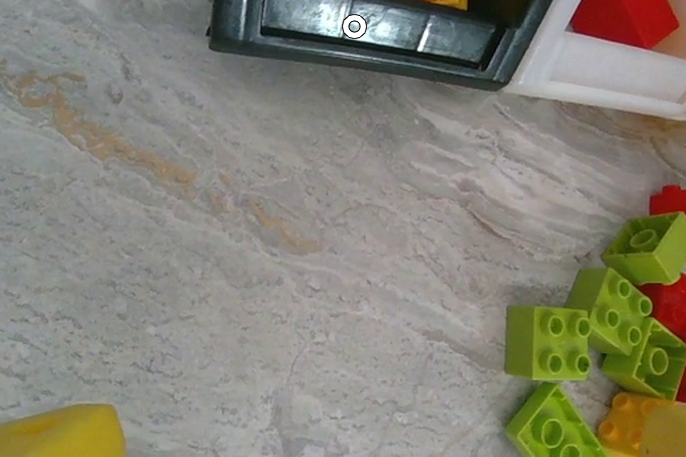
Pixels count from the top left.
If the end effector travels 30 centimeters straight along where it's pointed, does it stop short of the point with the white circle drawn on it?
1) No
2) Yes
1)
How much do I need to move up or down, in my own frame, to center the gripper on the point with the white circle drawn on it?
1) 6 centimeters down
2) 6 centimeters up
2)
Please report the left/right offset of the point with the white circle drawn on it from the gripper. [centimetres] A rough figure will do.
1 centimeter to the left
